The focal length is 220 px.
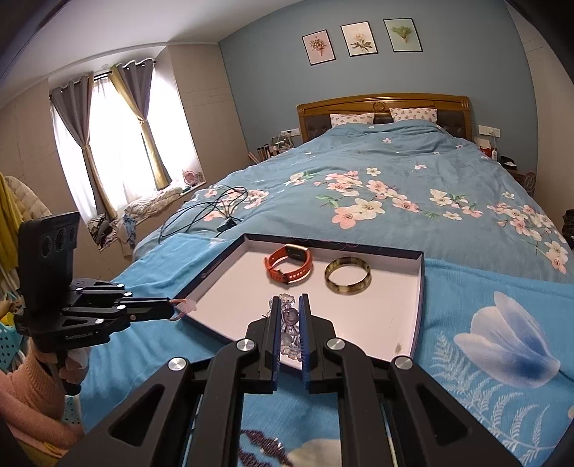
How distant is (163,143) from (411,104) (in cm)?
265.7

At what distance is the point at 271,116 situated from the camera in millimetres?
2354

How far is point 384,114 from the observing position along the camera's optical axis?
1.602 metres

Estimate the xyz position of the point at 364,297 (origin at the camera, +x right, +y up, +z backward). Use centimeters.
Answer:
(9.1, -5.8, -24.8)

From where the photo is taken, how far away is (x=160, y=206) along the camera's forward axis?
6.410 ft

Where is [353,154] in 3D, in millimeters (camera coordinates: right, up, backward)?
(337, 488, -1037)

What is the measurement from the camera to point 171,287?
34.8 centimetres

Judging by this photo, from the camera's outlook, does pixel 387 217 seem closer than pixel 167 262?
No

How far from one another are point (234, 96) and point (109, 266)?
2.548 m

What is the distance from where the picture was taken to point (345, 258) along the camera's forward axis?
0.993 feet

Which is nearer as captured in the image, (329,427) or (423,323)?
(329,427)

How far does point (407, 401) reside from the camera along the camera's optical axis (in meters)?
0.047

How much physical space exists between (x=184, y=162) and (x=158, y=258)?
2.391 metres

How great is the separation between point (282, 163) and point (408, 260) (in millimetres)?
1154

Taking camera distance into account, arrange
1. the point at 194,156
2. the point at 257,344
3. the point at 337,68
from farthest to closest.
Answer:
the point at 194,156
the point at 337,68
the point at 257,344

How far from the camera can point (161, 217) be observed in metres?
1.986

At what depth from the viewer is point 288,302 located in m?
0.150

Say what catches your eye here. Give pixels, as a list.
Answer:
- clear crystal-bead bracelet (290, 325)
